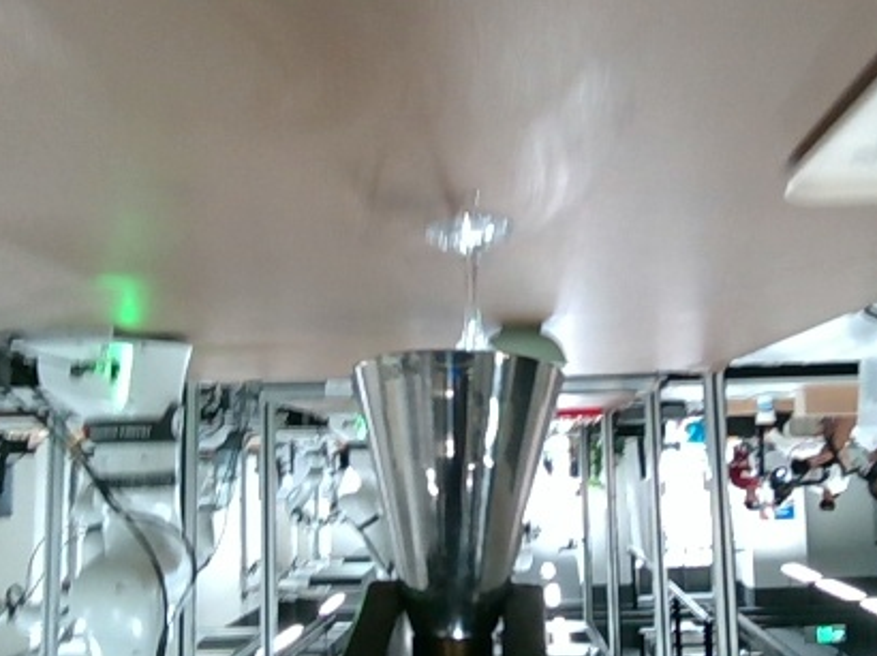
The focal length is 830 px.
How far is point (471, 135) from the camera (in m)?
0.45
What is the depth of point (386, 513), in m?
0.15
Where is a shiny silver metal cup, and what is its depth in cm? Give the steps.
Location: (458, 419)
Endpoints: (458, 351), (458, 637)
Size in pixels = 637 - 351 = 286 px
Actual size ≈ 4.9 cm
Distance = focal length · actual size / size in pixels = 830 · 4.9 / 286 = 14.2 cm
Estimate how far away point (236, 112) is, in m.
0.41
